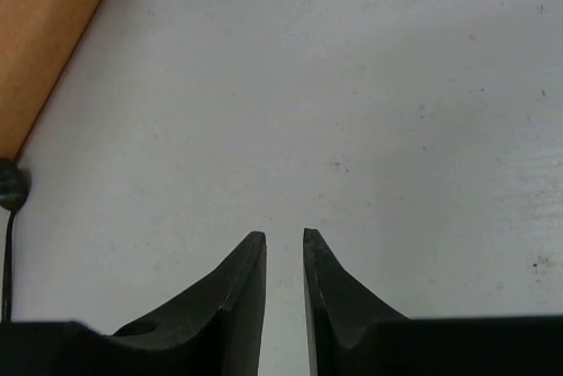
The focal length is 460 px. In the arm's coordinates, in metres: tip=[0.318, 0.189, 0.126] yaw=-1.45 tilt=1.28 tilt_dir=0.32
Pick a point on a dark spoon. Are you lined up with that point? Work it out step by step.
Dark spoon: pixel (9, 184)
Where the gripper would land if lowered vertically: (401, 275)
Offset right in the image ≈ -0.379 m
Offset up in the image ≈ 0.117 m
Image right, in the arm's axes = (cos(yaw), sin(yaw)) = (cos(-1.45), sin(-1.45)) = (0.121, -0.993)
Image up, in the arm's axes = (-sin(yaw), cos(yaw)) = (0.993, 0.121)
Move = offset right × image right + offset up × image up = -0.379 × (0.121, -0.993) + 0.117 × (0.993, 0.121) = (0.070, 0.391) m
New position = tip + move = (0.318, 0.189) + (0.070, 0.391) = (0.388, 0.580) m
Distance to move = √(0.070² + 0.391²) = 0.397 m
Lined up (within 0.02 m)? 0.397 ≥ 0.02, so no
